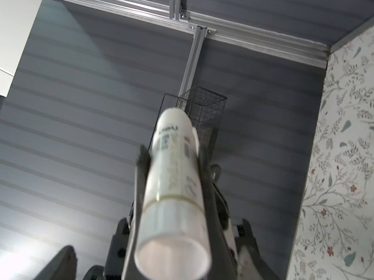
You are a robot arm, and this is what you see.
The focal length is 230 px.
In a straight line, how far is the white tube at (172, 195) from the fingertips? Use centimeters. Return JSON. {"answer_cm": 2.7}
